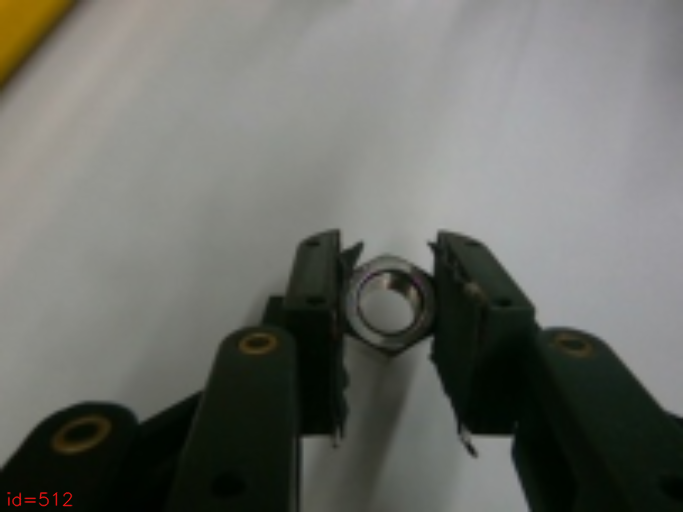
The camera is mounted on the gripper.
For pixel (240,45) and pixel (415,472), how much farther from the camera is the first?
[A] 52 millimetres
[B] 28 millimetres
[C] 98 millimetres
A
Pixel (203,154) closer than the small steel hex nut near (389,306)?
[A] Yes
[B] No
B
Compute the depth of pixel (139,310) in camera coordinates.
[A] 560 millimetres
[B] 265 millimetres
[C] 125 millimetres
C
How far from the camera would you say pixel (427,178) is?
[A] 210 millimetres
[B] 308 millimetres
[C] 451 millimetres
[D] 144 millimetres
D
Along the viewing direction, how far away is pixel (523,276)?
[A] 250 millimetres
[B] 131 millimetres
B
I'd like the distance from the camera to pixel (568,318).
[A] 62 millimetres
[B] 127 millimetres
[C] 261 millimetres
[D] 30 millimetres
B
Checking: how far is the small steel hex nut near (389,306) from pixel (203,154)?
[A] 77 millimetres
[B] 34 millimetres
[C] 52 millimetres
A
